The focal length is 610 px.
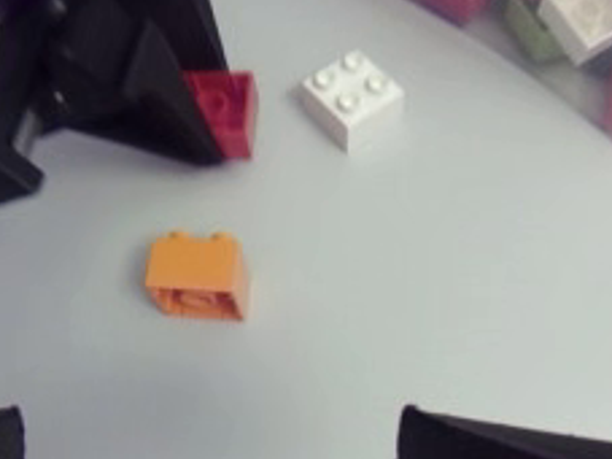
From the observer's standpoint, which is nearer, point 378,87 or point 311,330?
point 311,330

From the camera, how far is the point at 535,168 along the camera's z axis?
0.258 m

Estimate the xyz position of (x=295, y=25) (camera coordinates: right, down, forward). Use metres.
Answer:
(-0.004, -0.104, 0.303)

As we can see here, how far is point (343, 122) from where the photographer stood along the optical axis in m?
0.249

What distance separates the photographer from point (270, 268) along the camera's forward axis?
0.794ft

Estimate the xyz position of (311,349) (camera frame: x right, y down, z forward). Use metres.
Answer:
(0.002, 0.044, 0.226)

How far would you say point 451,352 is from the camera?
22.3 centimetres

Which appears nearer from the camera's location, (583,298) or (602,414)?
(602,414)

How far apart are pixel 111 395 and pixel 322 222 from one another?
0.108 metres

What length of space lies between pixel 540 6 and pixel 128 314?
0.217m

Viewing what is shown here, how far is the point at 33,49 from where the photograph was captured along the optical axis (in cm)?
14.6

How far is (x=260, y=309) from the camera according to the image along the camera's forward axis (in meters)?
0.234

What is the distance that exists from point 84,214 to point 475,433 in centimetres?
21.7

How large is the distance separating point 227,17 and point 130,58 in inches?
6.17

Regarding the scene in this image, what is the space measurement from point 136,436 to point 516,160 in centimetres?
19.5

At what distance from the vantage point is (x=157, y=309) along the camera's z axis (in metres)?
0.236

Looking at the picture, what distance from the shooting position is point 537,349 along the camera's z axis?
222 mm

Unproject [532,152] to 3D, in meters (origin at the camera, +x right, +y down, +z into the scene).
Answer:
(0.102, -0.035, 0.262)

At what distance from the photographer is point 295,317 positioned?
0.232 meters

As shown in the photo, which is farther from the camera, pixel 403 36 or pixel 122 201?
pixel 403 36

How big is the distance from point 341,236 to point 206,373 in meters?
0.076

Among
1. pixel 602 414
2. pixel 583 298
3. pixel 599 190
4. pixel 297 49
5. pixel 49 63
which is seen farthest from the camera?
pixel 297 49

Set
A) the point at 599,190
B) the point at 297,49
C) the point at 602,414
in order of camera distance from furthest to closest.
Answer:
the point at 297,49
the point at 599,190
the point at 602,414
